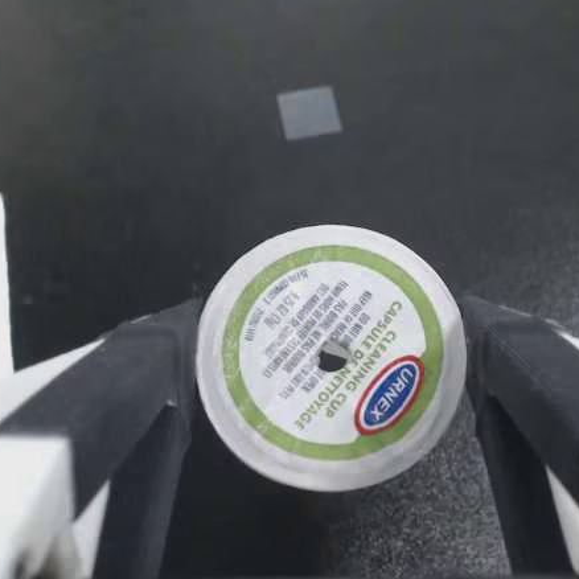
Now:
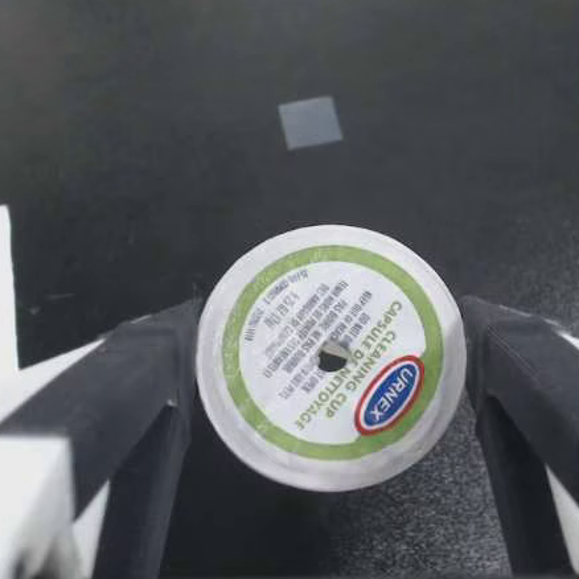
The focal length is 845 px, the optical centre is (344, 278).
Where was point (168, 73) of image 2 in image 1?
[166, 62]
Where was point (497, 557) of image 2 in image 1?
[494, 554]
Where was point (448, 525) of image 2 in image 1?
[445, 522]
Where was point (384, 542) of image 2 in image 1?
[379, 539]
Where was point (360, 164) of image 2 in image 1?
[359, 156]
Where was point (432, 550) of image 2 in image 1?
[429, 547]
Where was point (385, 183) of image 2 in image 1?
[384, 175]
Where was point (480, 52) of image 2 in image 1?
[482, 44]
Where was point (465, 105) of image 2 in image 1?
[466, 97]
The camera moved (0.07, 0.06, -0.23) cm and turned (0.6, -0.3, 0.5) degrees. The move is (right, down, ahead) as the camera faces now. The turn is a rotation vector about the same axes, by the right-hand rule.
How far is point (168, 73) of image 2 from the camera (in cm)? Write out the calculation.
Match in image 1: (166, 62)
Lens distortion: small
With the camera's turn undone = (166, 62) rotated by (-0.6, 0.3, -0.5) degrees = (169, 73)
Parallax in x = 169 − 168 = 1 px, too small to triangulate
Estimated depth ≈ 27.8 cm
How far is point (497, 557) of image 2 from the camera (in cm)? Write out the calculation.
Match in image 1: (494, 554)
Lens distortion: small
With the camera's turn undone = (494, 554) rotated by (-0.6, 0.3, -0.5) degrees = (502, 563)
Parallax in y = 563 − 557 = 6 px, too small to triangulate
Estimated depth ≈ 21.9 cm
